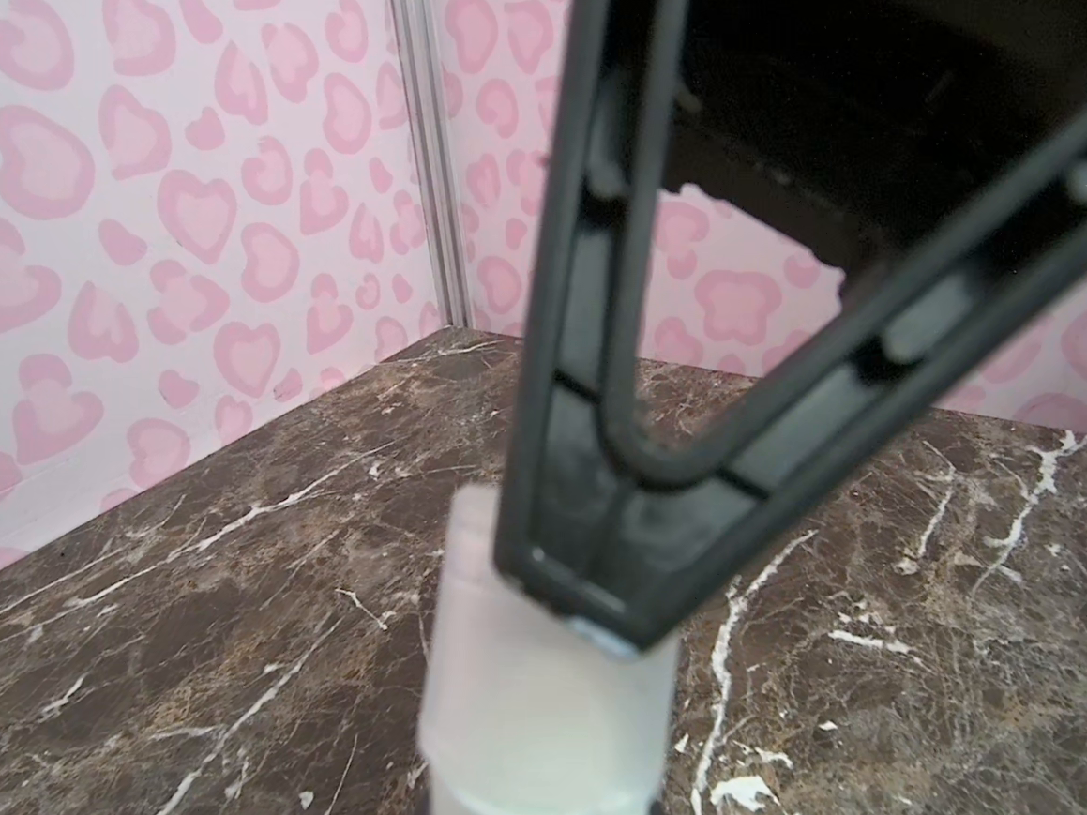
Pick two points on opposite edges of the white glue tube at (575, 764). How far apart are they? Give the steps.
Actual size ≈ 2.4 cm
Endpoints: (420, 748), (661, 773)
Apparent size = √((661 − 420)² + (773 − 748)²) = 242 px
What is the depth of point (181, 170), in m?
0.557
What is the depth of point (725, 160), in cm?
9.1
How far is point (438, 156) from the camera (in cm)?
76.6
